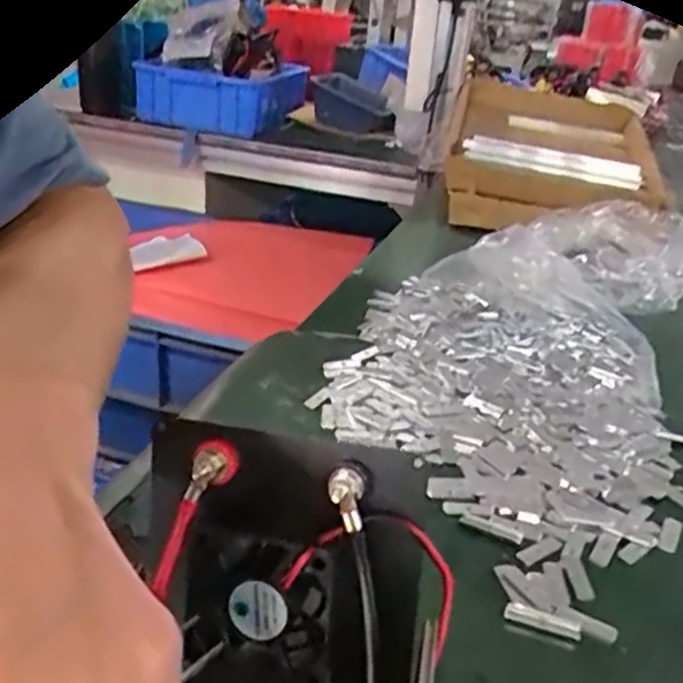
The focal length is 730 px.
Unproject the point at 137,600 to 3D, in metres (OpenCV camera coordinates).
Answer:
(-0.046, 0.058, 0.162)

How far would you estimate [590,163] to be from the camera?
824mm

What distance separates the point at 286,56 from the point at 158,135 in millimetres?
286

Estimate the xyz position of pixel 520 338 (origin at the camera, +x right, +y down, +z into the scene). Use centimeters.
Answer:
(12.5, -0.2, 50.9)

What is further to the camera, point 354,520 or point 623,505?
point 623,505

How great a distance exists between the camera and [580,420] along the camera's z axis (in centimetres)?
42.9

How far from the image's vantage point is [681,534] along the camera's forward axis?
13.76 inches

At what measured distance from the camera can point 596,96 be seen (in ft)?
3.642

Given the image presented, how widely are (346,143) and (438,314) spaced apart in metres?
0.577

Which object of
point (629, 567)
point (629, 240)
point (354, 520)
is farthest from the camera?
point (629, 240)

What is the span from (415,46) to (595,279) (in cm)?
45.2

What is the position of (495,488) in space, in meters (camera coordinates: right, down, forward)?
(0.080, 0.076, 0.377)

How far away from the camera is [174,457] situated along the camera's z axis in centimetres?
25.4

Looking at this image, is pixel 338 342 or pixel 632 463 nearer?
pixel 632 463

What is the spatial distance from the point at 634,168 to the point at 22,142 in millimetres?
610

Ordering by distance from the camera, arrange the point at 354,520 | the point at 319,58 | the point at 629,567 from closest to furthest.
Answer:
1. the point at 354,520
2. the point at 629,567
3. the point at 319,58

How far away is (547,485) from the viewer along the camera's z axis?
380 mm

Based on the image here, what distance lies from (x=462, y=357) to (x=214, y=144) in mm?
706

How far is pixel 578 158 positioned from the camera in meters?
0.819

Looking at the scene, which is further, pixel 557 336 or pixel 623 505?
pixel 557 336

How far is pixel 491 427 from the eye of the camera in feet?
1.392

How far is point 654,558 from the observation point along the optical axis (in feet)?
1.107

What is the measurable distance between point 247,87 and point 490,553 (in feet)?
2.760
